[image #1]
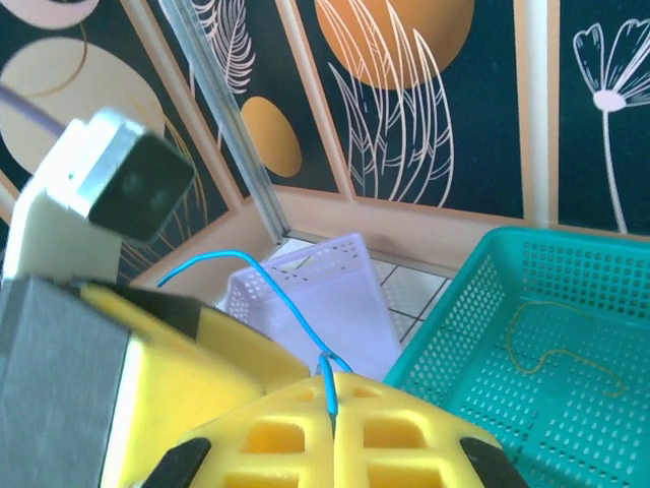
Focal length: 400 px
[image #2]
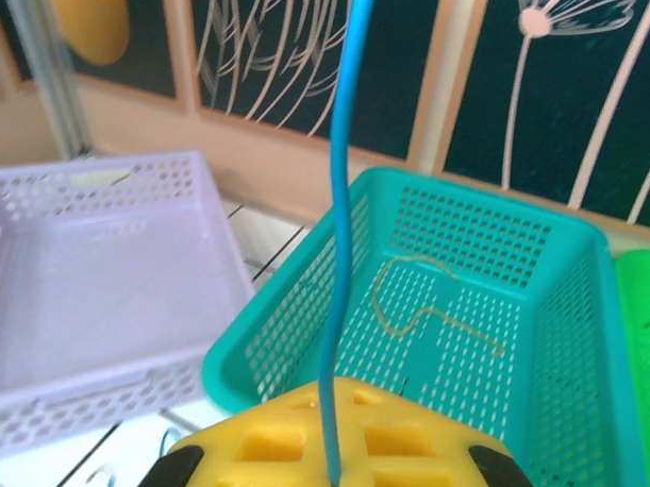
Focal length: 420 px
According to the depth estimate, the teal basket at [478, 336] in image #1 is 538 mm from the camera.
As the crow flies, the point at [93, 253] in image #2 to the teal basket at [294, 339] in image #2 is 292 mm.
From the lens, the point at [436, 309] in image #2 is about 458 mm away.
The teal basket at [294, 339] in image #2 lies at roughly 363 mm from the camera.
